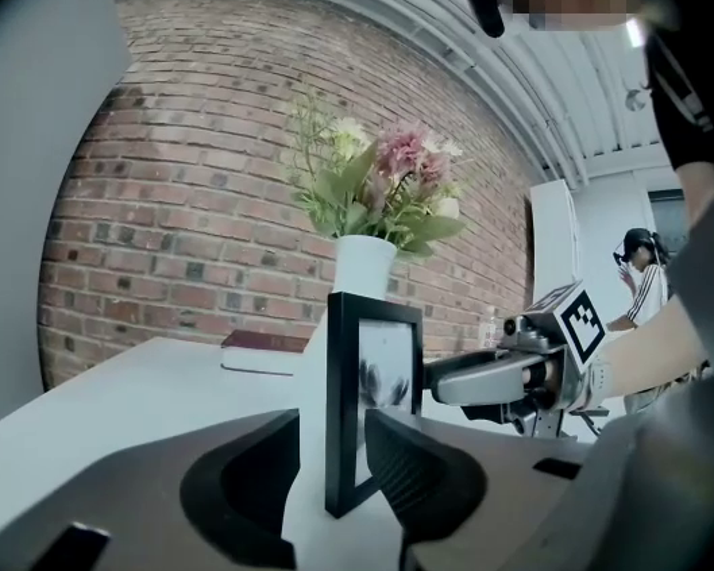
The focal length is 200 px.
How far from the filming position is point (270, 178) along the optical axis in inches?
19.01

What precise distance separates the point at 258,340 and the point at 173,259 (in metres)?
0.291

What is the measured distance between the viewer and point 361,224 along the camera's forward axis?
0.173 m

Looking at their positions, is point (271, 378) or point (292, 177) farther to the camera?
point (292, 177)

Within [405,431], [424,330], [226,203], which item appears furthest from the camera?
[424,330]

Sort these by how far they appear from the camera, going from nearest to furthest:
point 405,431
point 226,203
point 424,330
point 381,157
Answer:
point 405,431
point 381,157
point 226,203
point 424,330

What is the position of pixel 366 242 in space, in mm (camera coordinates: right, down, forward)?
(8, -36, 168)

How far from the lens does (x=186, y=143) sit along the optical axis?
0.373 metres

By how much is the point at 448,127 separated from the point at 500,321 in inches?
41.27

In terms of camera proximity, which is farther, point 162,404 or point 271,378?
point 271,378

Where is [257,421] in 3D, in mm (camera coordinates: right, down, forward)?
(-45, 62, 74)

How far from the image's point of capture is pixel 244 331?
0.431 m

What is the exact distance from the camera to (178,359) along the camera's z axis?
0.273 metres

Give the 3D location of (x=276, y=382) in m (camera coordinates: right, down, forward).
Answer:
(-0.132, 0.161, 0.296)

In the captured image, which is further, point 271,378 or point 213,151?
point 213,151

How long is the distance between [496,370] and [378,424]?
122mm

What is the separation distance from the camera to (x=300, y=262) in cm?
51.8

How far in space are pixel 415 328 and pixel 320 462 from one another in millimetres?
143

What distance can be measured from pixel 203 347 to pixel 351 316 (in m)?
0.435

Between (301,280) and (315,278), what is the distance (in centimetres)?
3.7

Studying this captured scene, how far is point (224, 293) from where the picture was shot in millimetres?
427

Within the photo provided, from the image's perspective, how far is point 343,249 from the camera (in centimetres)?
17.5

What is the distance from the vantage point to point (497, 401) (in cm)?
14.1
